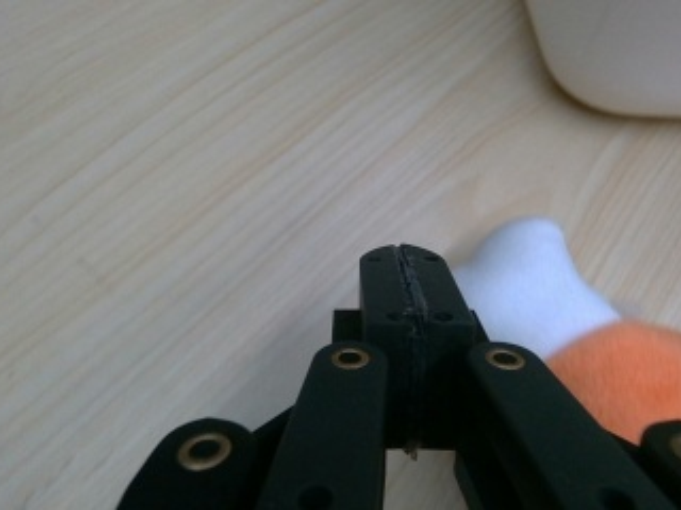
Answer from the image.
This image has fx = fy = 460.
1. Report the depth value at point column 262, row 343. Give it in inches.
5.4 in.
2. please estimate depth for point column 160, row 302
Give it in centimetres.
14.4 cm.
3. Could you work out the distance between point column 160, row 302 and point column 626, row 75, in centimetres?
16.7 cm.
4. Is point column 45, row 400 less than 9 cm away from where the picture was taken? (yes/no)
No.
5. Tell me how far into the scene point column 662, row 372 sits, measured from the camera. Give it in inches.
3.6 in.
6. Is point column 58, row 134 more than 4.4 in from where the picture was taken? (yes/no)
Yes.
